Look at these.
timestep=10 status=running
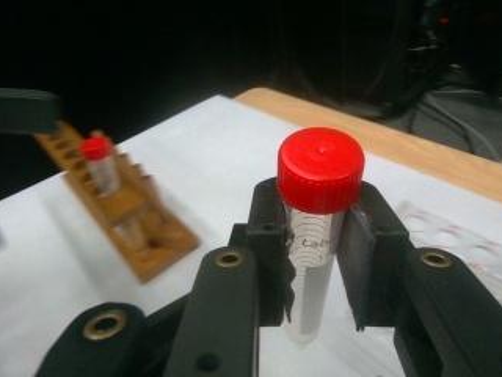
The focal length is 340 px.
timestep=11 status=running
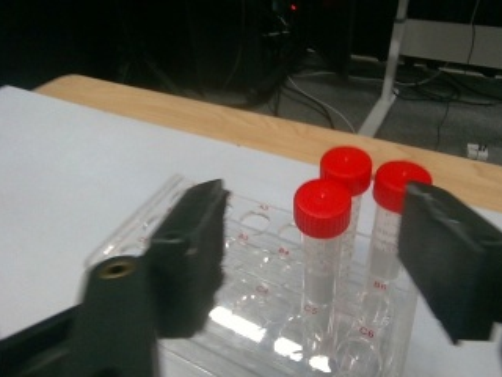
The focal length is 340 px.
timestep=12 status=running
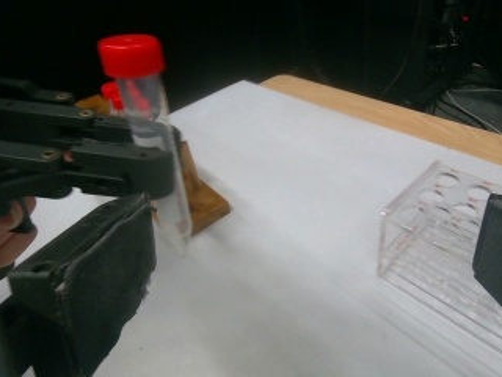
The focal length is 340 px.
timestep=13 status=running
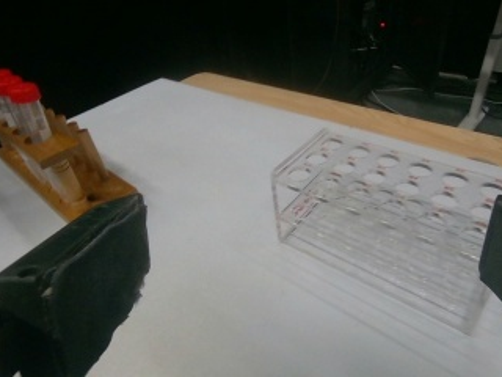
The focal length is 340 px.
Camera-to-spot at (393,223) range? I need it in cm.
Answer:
20.3 cm.
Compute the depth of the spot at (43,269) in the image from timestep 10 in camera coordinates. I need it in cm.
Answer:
37.2 cm.
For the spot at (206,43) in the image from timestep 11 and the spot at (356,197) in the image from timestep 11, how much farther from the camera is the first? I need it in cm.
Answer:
129.9 cm.
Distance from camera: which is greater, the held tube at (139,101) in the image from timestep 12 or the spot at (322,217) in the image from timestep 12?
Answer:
The spot at (322,217) in the image from timestep 12.
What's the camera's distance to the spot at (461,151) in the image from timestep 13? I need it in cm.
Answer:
38.9 cm.
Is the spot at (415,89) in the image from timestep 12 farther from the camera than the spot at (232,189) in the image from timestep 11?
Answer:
Yes.
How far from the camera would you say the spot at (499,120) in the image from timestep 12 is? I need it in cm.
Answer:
147.4 cm.
